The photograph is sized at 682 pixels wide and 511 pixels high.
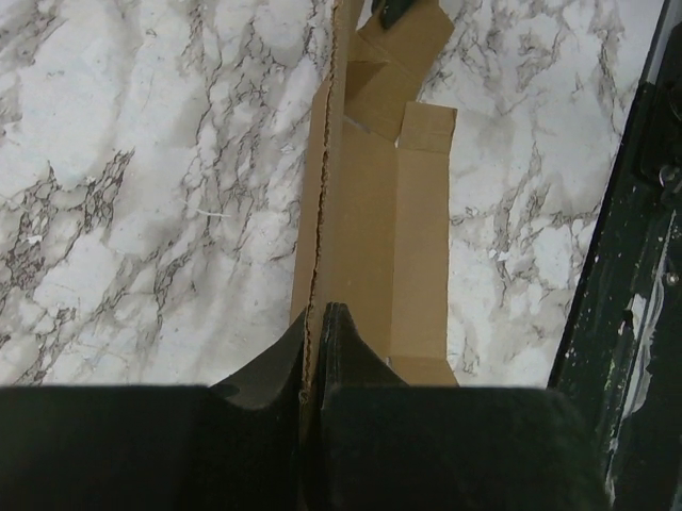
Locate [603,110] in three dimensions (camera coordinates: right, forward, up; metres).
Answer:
(0.254, 0.406, 0.148)

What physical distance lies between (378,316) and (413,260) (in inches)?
2.14

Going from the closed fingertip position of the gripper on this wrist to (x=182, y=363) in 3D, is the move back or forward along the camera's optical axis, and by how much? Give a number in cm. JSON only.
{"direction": "forward", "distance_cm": 14.3}

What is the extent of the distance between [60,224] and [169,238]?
0.076 metres

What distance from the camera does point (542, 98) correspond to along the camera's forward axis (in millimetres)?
395

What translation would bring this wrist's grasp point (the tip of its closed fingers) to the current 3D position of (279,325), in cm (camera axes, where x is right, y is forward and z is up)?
(-4.1, 16.0, -2.9)

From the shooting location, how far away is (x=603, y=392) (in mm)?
349

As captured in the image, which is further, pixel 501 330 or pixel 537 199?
pixel 537 199

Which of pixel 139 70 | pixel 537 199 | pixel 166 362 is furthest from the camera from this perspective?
pixel 537 199

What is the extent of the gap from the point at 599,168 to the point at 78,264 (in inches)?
17.68

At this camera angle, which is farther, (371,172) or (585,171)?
(585,171)

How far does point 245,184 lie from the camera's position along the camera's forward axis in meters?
0.325

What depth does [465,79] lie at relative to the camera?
38.2 cm

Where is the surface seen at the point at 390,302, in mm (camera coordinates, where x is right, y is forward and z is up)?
(36, 331, -33)

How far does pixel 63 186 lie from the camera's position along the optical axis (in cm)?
29.9

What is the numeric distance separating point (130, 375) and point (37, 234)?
0.119 m

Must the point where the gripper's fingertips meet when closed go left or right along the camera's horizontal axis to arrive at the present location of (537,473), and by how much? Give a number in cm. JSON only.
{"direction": "right", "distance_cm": 2.1}

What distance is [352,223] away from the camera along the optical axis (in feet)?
1.113

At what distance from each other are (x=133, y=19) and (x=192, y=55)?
54mm

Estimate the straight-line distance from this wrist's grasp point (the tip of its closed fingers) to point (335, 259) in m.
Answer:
0.185

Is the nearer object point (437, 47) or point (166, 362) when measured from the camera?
point (166, 362)

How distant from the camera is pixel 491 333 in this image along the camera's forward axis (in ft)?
1.114

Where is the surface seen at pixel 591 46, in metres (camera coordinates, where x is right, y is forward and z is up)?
(0.251, 0.419, 0.218)

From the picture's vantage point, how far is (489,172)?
1.207 feet

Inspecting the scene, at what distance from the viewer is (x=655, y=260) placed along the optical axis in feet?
1.256

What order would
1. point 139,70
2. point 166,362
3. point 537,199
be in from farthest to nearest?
point 537,199, point 139,70, point 166,362

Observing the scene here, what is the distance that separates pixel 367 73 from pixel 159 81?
164mm
